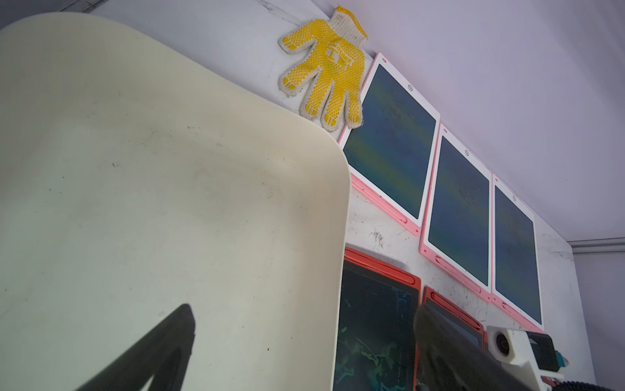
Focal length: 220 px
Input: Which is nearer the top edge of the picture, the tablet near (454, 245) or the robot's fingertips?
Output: The tablet near (454, 245) is closer to the top edge than the robot's fingertips.
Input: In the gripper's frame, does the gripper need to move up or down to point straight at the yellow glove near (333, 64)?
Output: In the gripper's own frame, the vertical direction toward the yellow glove near (333, 64) is up.
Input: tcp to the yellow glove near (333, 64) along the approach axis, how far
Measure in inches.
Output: The along-axis distance from the fingertips to the yellow glove near (333, 64) works out to 13.6in.
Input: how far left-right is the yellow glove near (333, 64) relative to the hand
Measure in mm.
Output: For the fingers to line up with the yellow glove near (333, 64), the hand should shift 41mm right.
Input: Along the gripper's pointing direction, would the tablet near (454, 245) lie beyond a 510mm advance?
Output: no
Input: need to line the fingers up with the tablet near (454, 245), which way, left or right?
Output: With respect to the fingers, the tablet near (454, 245) is located on the right.
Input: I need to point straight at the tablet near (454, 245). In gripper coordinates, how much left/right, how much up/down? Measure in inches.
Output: To line the gripper up with the tablet near (454, 245) in its own frame, it should move 10.2in right and 6.5in down.
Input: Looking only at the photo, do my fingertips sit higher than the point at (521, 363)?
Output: Yes.
